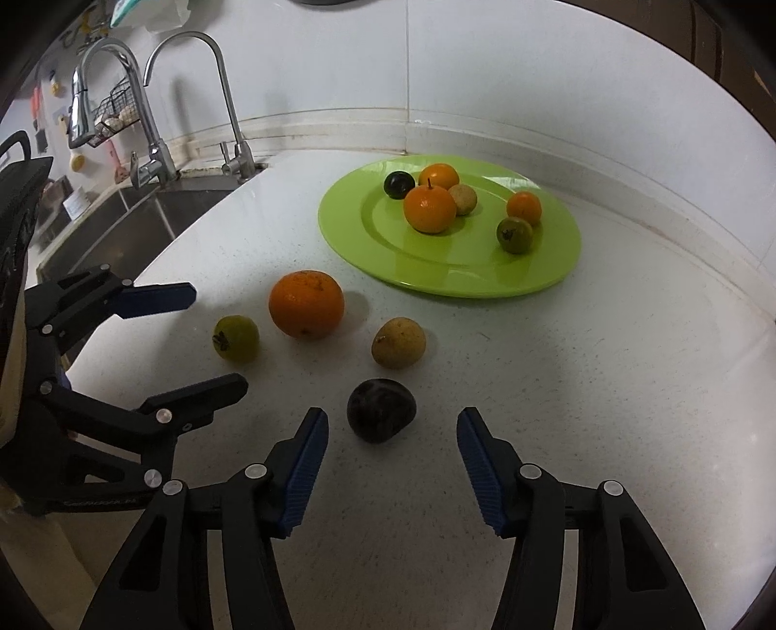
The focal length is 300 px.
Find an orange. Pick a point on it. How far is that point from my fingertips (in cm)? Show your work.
Where the fingertips would meet: at (394, 415), depth: about 12.9 cm
Orange: at (305, 300), depth: about 14.4 cm
Ahead = object depth - fingertip depth = 14.4 - 12.9 = 1.5 cm
Right of the fingertips: about -4.4 cm
Down from the fingertips: about -5.3 cm
Straight-line distance = sqrt(ahead^2 + right^2 + down^2) = sqrt(1.5^2 + (-4.4)^2 + (-5.3)^2) = 7.0 cm
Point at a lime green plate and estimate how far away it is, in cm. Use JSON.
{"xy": [461, 261], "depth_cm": 20.0}
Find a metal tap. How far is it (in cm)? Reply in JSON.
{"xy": [243, 165], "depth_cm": 34.3}
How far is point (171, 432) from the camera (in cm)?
8.7
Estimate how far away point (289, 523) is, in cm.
6.3
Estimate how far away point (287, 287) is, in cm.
14.5
